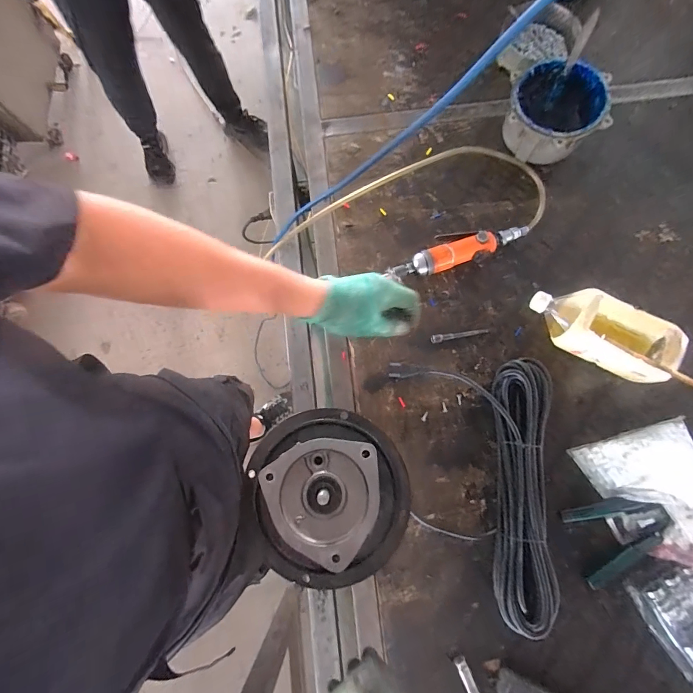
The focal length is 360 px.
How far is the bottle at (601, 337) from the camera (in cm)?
56.0
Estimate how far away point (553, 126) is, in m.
0.572
